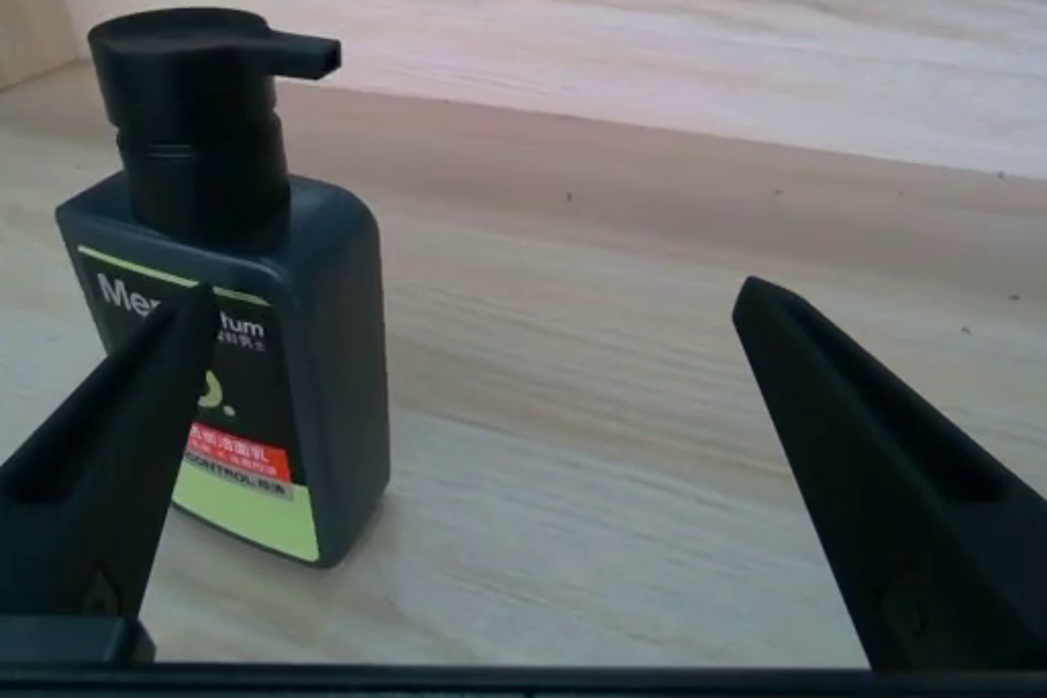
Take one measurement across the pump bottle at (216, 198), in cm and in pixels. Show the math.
Real size ≈ 13.5 cm
Endpoints: (206, 9), (234, 535)
Size in the image = √((234 − 206)² + (535 − 9)²) = 527 px
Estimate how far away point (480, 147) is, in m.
0.404
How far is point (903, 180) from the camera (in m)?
0.367
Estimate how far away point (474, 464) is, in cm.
21.8
